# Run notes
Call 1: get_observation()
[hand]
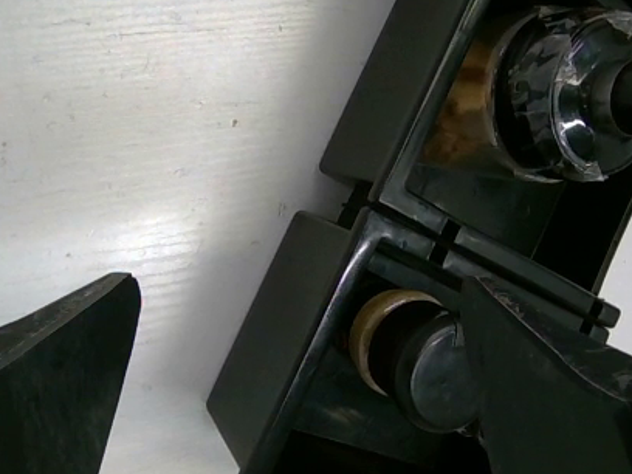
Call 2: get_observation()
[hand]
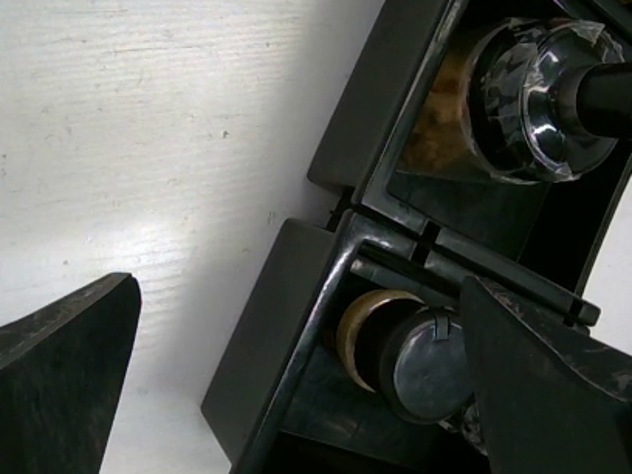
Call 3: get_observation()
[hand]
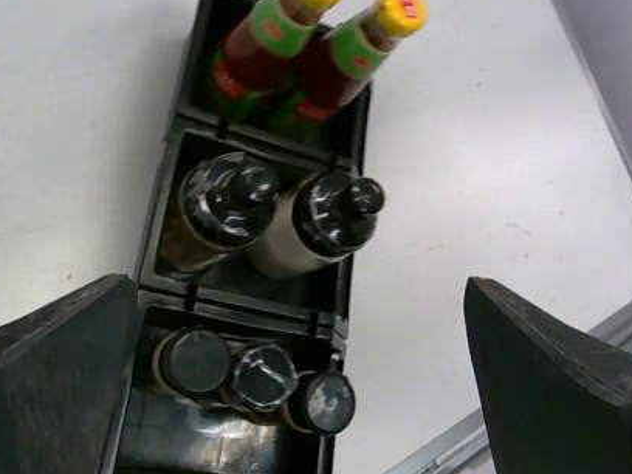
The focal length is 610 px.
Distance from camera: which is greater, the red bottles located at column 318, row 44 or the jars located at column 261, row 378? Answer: The red bottles.
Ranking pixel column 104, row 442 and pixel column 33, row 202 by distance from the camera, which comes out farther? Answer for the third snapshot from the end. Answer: Pixel column 33, row 202.
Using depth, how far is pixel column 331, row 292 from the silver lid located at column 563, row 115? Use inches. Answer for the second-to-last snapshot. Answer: 4.0 inches.
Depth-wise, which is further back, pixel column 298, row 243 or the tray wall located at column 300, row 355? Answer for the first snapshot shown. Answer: Pixel column 298, row 243.
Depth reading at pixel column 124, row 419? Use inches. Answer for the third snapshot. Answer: 14.4 inches.
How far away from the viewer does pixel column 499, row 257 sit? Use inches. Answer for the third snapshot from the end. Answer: 9.3 inches.
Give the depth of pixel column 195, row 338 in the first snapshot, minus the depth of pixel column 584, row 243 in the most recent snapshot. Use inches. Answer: -16.6 inches.
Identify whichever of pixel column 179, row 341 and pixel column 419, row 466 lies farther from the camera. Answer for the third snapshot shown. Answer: Pixel column 419, row 466.
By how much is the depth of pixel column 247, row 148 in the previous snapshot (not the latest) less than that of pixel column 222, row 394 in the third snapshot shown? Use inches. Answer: 3.7 inches.
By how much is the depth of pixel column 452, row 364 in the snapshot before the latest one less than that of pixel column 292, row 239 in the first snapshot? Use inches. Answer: 2.4 inches.
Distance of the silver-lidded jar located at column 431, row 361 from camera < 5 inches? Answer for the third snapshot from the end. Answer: No.
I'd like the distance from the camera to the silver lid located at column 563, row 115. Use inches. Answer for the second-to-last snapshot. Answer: 8.0 inches.
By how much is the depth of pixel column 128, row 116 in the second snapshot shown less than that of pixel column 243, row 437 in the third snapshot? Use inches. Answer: 8.2 inches.
